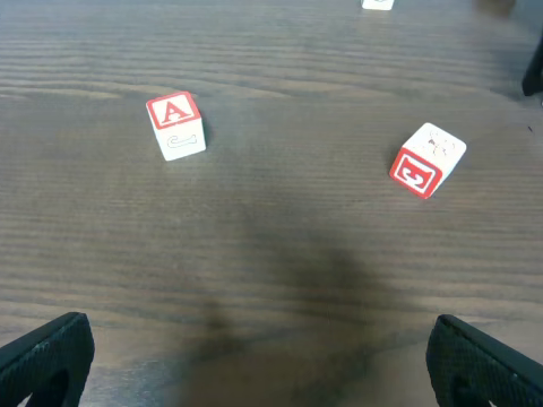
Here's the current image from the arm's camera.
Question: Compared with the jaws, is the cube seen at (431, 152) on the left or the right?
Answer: Right.

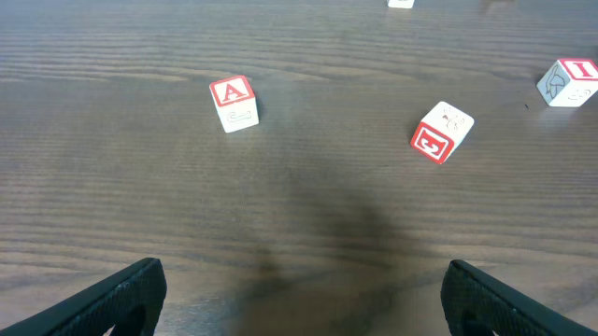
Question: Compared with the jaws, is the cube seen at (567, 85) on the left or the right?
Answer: Right.

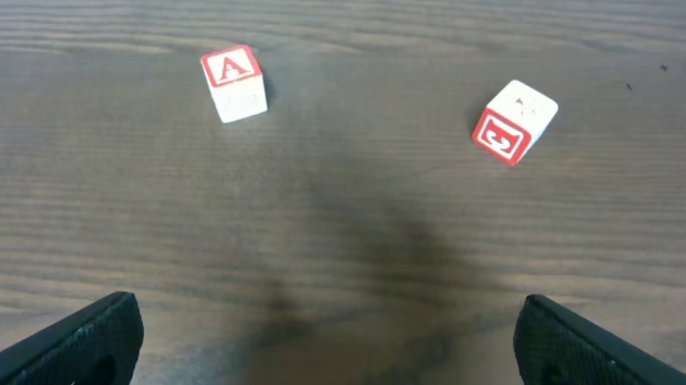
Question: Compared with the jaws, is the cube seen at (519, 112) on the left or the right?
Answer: Right.

